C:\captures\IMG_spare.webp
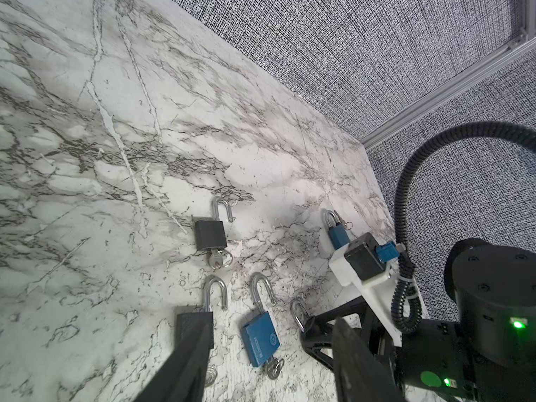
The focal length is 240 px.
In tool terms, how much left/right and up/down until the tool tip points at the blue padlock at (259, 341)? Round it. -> 0in to the left, then 5in down.
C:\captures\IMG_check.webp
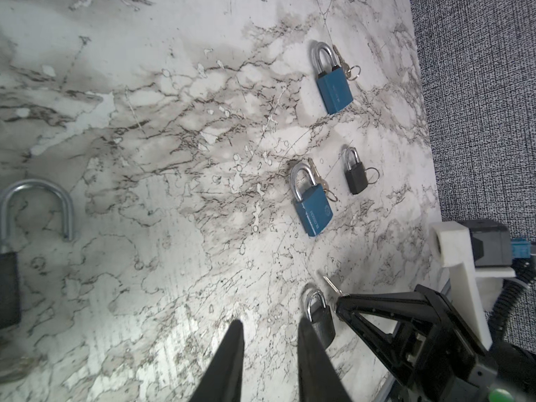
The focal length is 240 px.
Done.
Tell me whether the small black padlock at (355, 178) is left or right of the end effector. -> Right.
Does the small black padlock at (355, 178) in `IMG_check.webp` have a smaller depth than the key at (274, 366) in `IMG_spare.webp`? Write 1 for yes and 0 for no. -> 0
